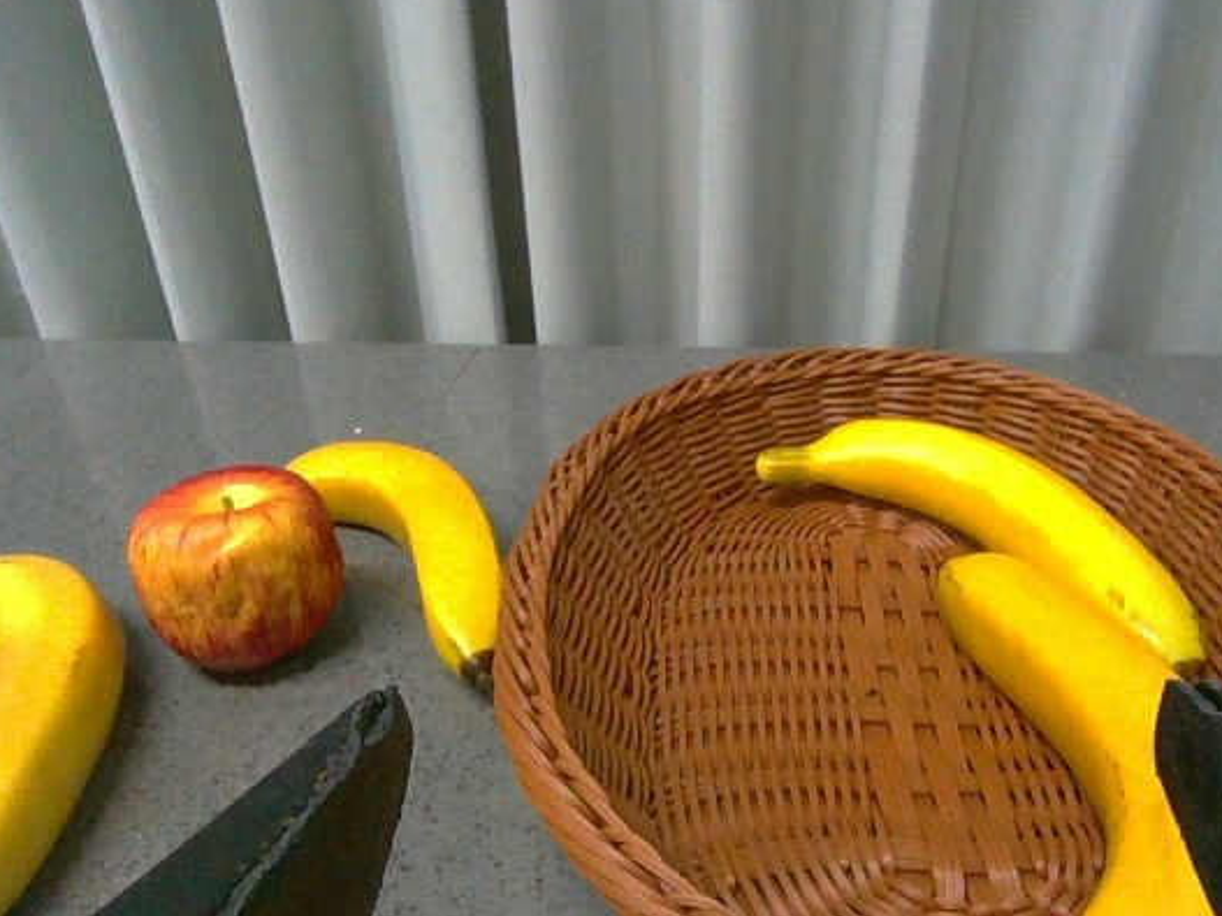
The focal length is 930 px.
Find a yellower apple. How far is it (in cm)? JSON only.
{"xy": [233, 548], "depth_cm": 31.7}
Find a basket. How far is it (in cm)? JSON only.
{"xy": [754, 733], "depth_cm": 30.0}
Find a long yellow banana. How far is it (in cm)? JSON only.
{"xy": [22, 738], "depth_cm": 26.9}
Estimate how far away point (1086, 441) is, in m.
0.39
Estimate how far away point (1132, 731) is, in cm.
25.3
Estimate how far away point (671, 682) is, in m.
0.32
